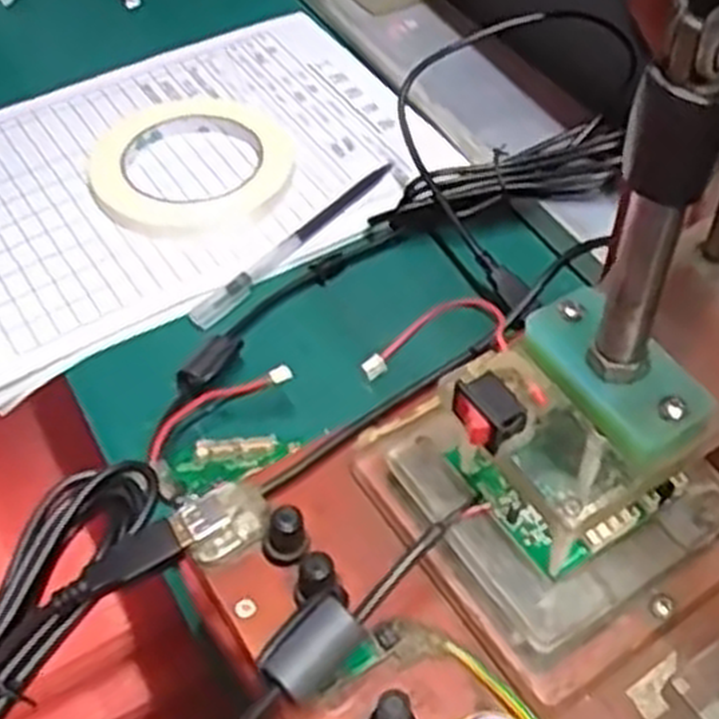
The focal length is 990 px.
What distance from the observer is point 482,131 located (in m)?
0.61

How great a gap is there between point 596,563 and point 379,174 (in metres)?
0.31

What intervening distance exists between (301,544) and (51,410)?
1.117 feet

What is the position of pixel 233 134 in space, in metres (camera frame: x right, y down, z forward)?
(-0.074, -0.133, 0.590)

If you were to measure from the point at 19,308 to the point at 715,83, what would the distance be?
15.36 inches

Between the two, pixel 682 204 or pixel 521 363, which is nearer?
pixel 682 204

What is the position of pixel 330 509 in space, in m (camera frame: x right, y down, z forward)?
(-0.010, 0.053, 0.360)

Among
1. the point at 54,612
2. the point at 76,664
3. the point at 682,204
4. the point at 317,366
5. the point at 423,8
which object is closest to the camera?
the point at 682,204

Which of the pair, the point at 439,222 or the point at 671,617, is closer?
the point at 671,617

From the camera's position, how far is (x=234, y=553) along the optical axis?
34.7 cm

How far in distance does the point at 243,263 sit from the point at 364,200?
8.5 cm

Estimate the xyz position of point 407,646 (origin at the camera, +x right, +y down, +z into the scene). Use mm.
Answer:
(16, 92, 324)

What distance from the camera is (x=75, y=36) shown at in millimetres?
750

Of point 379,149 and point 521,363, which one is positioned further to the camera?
point 379,149

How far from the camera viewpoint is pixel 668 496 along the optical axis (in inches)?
13.10

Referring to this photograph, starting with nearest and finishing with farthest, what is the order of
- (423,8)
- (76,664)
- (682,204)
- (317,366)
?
(682,204)
(317,366)
(76,664)
(423,8)

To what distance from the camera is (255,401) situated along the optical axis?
0.47m

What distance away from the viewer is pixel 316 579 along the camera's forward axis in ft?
1.07

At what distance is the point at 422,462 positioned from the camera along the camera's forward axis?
0.35 metres

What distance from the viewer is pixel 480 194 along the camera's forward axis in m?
0.53

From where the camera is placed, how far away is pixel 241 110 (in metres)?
0.61

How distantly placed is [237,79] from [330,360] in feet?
0.74

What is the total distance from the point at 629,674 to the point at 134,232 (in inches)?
13.88
